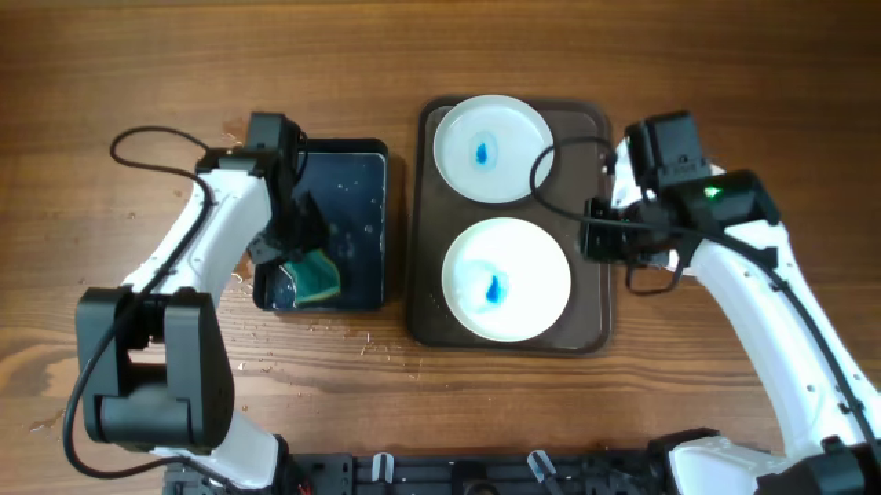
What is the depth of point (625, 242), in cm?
66.1
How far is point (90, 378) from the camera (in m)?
0.45
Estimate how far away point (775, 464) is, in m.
0.53
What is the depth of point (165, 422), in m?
0.45
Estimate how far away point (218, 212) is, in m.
0.55
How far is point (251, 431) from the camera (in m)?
0.63
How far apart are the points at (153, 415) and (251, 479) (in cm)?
21.4
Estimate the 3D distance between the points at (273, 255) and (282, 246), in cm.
2.1
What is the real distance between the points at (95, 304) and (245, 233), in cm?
15.9
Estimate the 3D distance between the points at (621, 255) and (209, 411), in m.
0.45
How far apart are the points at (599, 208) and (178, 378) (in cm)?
45.5
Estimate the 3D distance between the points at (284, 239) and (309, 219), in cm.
5.6
